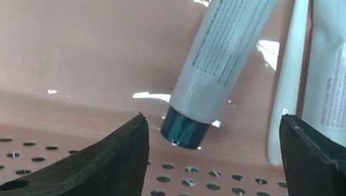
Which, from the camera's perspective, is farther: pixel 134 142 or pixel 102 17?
pixel 102 17

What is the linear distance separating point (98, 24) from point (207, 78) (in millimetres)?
83

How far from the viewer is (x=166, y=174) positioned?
0.213 metres

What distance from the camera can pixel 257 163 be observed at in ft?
0.767

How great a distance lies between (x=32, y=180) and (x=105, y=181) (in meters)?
0.018

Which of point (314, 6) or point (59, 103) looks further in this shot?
point (59, 103)

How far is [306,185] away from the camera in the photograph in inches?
4.09

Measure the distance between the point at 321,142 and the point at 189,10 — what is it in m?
0.139

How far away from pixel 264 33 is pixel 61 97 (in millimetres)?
142

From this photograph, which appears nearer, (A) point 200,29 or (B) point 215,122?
(A) point 200,29

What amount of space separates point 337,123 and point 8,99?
21.6 centimetres

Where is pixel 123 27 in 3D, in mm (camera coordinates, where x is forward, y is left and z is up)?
(226, 31, 46)

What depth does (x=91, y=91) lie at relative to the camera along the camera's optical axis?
0.787 feet

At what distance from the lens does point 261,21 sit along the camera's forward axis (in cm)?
19.4

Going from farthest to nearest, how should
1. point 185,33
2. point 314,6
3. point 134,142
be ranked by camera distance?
point 185,33 > point 314,6 > point 134,142

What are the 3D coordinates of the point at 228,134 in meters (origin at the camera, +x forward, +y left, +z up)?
(0.231, -0.038, -0.024)

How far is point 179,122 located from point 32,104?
0.108 m

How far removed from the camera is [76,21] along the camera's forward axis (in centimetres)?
23.0

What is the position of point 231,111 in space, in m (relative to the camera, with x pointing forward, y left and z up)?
(0.227, -0.039, -0.009)

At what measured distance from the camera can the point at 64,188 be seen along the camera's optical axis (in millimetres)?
77

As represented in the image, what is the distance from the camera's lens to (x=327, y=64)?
7.54 inches

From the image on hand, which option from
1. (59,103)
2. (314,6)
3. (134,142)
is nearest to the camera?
(134,142)

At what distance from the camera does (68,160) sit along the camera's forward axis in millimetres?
101
